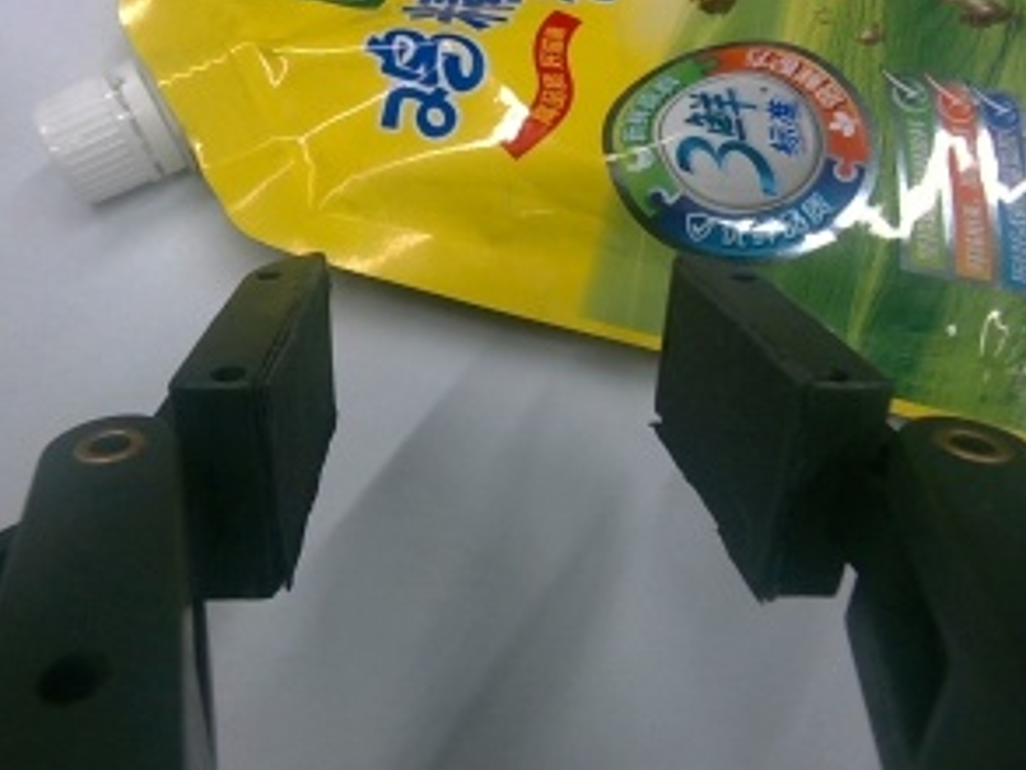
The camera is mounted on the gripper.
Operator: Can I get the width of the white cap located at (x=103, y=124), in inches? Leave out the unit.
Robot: 0.8
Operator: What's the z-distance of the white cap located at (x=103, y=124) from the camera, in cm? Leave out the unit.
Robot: 13.1
